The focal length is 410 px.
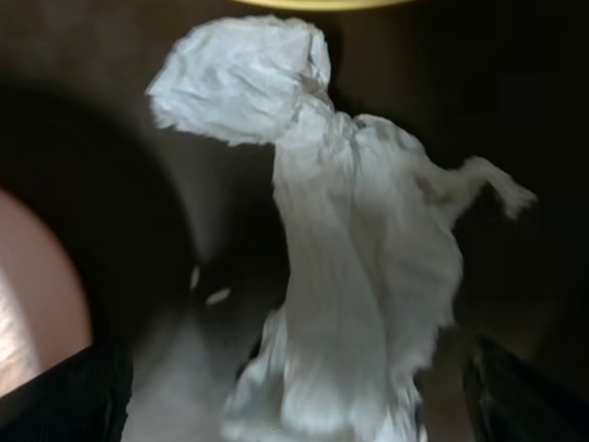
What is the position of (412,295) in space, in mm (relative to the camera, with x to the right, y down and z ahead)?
(30, 19, 106)

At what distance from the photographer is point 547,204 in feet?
0.392

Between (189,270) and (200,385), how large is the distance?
3.5cm

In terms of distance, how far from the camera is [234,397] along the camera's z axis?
11.8 cm

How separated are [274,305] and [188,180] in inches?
1.73

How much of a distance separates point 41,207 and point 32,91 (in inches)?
1.27

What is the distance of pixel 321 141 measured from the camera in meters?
0.110

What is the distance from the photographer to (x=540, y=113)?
11.7 centimetres

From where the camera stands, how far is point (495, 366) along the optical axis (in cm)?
8.1

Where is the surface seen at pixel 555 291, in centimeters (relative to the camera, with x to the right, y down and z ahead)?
(7.8, 2.1, 12.2)

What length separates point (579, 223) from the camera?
0.120 meters

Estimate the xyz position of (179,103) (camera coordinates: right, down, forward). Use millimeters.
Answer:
(-31, -32, 112)

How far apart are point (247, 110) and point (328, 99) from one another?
2.2cm

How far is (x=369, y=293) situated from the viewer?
4.08 inches

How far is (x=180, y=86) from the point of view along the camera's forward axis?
11.0 cm

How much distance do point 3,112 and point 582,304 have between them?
0.177 metres

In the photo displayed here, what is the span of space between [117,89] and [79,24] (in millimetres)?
20

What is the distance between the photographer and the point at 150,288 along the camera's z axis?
4.72 inches
